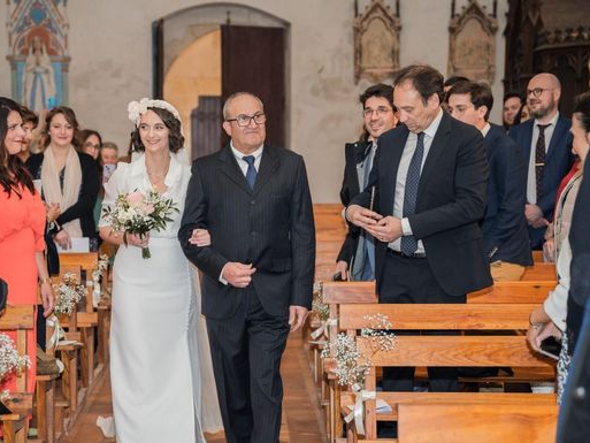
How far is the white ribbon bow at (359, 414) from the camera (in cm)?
463.7
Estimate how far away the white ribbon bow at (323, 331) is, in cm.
638.3
